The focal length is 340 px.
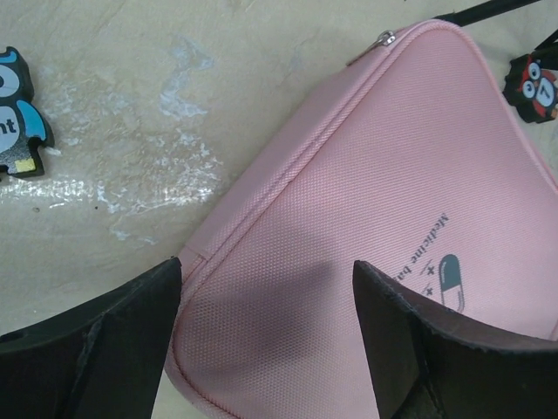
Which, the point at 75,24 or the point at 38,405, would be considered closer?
the point at 38,405

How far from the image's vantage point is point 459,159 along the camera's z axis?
0.663ft

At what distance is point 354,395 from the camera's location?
17.2 centimetres

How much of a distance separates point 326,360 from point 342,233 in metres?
0.062

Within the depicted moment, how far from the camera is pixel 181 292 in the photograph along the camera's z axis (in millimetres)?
143

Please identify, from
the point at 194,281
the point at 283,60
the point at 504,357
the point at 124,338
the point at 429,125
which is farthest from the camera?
the point at 283,60

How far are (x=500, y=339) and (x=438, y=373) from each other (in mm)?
15

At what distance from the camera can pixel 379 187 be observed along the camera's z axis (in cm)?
17.9

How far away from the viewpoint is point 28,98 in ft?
0.625

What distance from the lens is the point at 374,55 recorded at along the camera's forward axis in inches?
7.64

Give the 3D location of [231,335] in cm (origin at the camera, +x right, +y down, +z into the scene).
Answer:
(-2.3, 5.4, 14.8)

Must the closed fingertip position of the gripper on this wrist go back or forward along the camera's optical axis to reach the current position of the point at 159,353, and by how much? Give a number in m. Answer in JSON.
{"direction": "back", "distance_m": 0.032}

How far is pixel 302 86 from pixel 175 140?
0.109 m

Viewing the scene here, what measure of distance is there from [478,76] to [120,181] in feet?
0.778

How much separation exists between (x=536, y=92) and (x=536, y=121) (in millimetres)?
33

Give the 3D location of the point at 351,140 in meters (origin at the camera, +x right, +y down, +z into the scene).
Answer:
(0.035, -0.037, 0.176)

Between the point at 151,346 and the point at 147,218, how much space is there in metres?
0.130

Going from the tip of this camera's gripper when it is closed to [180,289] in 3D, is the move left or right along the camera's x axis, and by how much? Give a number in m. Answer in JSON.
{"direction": "left", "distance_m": 0.035}

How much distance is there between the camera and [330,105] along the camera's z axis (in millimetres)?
182

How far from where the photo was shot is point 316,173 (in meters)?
0.167

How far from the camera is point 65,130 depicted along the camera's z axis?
0.681 feet

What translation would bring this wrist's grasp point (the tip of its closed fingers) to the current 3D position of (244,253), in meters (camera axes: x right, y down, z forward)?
(-0.010, -0.006, 0.004)

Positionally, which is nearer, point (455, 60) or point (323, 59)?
point (455, 60)

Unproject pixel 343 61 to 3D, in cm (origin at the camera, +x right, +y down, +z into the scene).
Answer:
(5.0, -12.7, 28.5)

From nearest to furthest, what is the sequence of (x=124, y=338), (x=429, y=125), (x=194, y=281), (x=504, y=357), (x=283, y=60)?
1. (x=504, y=357)
2. (x=124, y=338)
3. (x=194, y=281)
4. (x=429, y=125)
5. (x=283, y=60)

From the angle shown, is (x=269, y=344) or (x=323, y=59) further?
(x=323, y=59)

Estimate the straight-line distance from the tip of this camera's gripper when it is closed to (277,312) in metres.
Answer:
0.023
